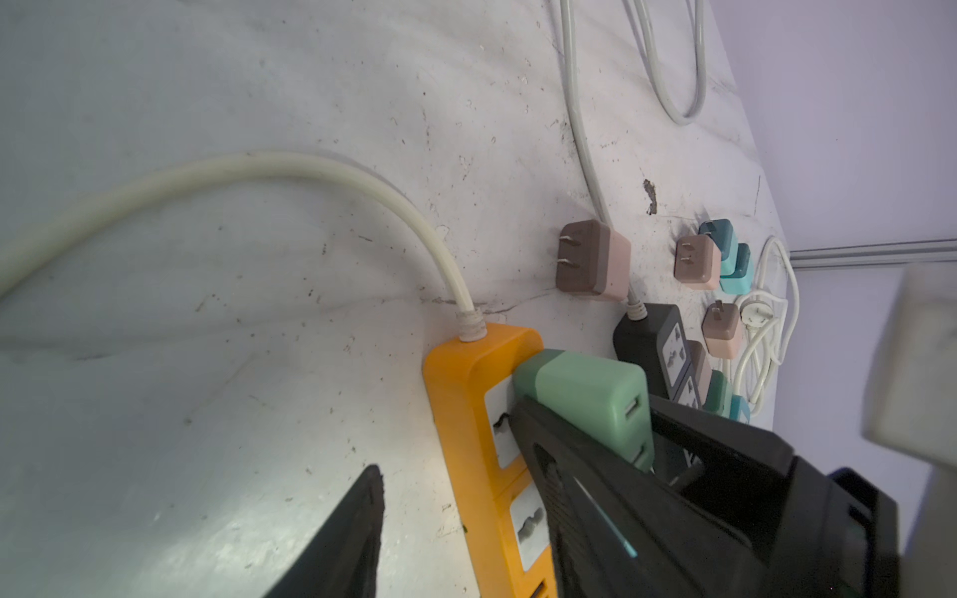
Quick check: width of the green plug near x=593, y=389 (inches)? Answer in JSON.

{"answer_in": 1.1}

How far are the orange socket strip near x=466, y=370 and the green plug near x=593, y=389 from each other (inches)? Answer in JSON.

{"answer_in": 1.8}

